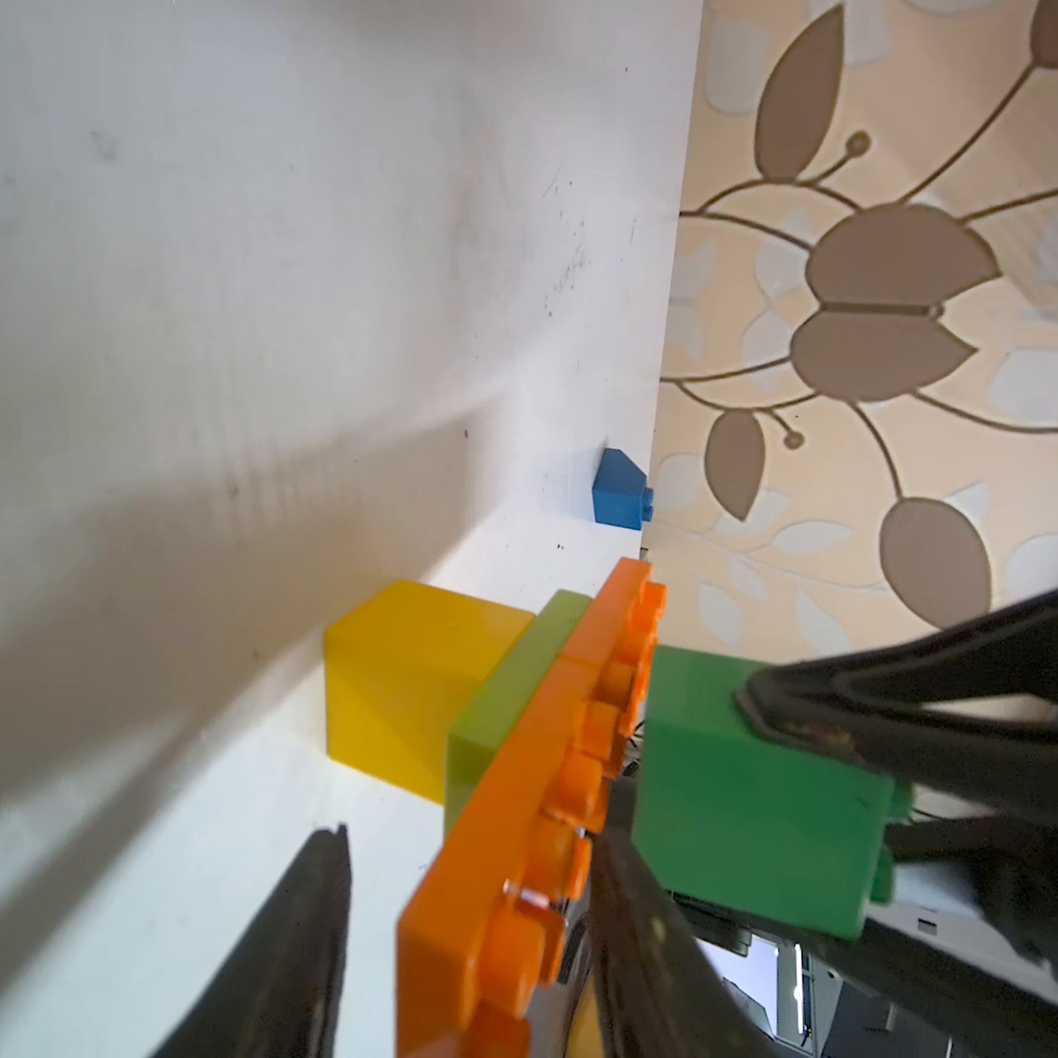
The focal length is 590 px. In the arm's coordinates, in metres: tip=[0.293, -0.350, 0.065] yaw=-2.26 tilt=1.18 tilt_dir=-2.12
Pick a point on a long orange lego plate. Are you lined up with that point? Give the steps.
Long orange lego plate: pixel (507, 826)
Where the gripper would land if lowered straight down: (248, 779)
Gap right in the picture ≈ -0.008 m (measured in the arm's xy plane; from this camera angle, the point appears right of the landing spot)
Gap up in the picture ≈ 0.018 m (measured in the arm's xy plane; from this camera angle, the point appears below the landing spot)
Picture right, in the arm's axes = (cos(yaw), sin(yaw)) = (cos(-2.26), sin(-2.26)) = (-0.636, -0.772)
Picture up, in the arm's axes = (-sin(yaw), cos(yaw)) = (0.772, -0.636)
Move = gap right × picture right + gap up × picture up = -0.008 × (-0.636, -0.772) + 0.018 × (0.772, -0.636) = (0.019, -0.005) m
Target = tip + move = (0.293, -0.350) + (0.019, -0.005) = (0.312, -0.355) m
Length of the move = √(0.019² + (-0.005)²) = 0.01965 m
Lined up (within 0.02 m)? 0.01965 < 0.02, so yes
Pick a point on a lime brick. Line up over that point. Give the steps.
Lime brick: pixel (498, 698)
Where the gripper would land if lowered straight down: (248, 779)
Gap right in the picture ≈ 0.021 m
Gap up in the picture ≈ 0.015 m
Picture right, in the arm's axes = (cos(yaw), sin(yaw)) = (cos(-2.26), sin(-2.26)) = (-0.636, -0.772)
Picture up, in the arm's axes = (-sin(yaw), cos(yaw)) = (0.772, -0.636)
Move = gap right × picture right + gap up × picture up = 0.021 × (-0.636, -0.772) + 0.015 × (0.772, -0.636) = (-0.002, -0.026) m
Target = tip + move = (0.293, -0.350) + (-0.002, -0.026) = (0.291, -0.376) m
Length of the move = √((-0.002)² + (-0.026)²) = 0.026 m
Lined up before moving (within 0.02 m)? 0.026 ≥ 0.02, so no
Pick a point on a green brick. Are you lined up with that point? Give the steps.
Green brick: pixel (754, 804)
Where the gripper would land if lowered straight down: (248, 779)
Gap right in the picture ≈ 0.026 m
Gap up in the picture ≈ 0.003 m
Picture right, in the arm's axes = (cos(yaw), sin(yaw)) = (cos(-2.26), sin(-2.26)) = (-0.636, -0.772)
Picture up, in the arm's axes = (-sin(yaw), cos(yaw)) = (0.772, -0.636)
Move = gap right × picture right + gap up × picture up = 0.026 × (-0.636, -0.772) + 0.003 × (0.772, -0.636) = (-0.014, -0.022) m
Target = tip + move = (0.293, -0.350) + (-0.014, -0.022) = (0.279, -0.372) m
Length of the move = √((-0.014)² + (-0.022)²) = 0.026 m
Lined up (within 0.02 m)? 0.026 ≥ 0.02, so no
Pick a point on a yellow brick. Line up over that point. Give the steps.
Yellow brick: pixel (406, 685)
Where the gripper would land if lowered straight down: (248, 779)
Gap right in the picture ≈ 0.024 m
Gap up in the picture ≈ 0.010 m
Picture right, in the arm's axes = (cos(yaw), sin(yaw)) = (cos(-2.26), sin(-2.26)) = (-0.636, -0.772)
Picture up, in the arm's axes = (-sin(yaw), cos(yaw)) = (0.772, -0.636)
Move = gap right × picture right + gap up × picture up = 0.024 × (-0.636, -0.772) + 0.010 × (0.772, -0.636) = (-0.008, -0.025) m
Target = tip + move = (0.293, -0.350) + (-0.008, -0.025) = (0.285, -0.375) m
Length of the move = √((-0.008)² + (-0.025)²) = 0.026 m
Lined up before moving (within 0.02 m)? 0.026 ≥ 0.02, so no
